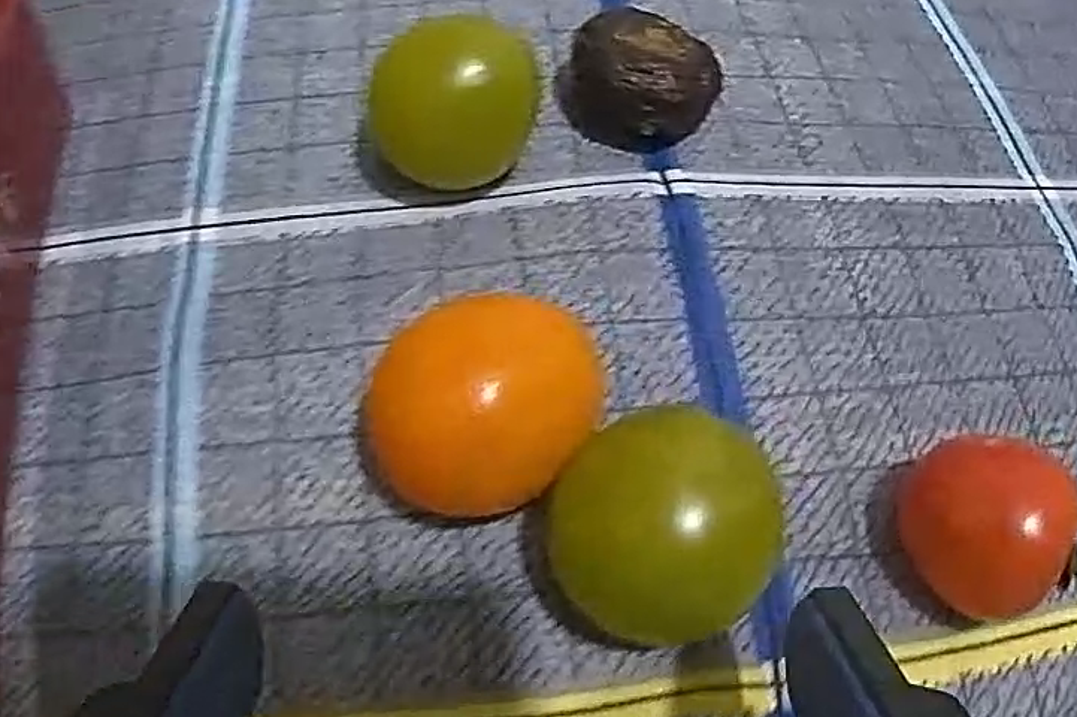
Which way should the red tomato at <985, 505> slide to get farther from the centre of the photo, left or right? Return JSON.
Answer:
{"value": "right"}
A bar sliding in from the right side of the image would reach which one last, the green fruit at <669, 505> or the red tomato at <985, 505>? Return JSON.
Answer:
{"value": "the green fruit"}
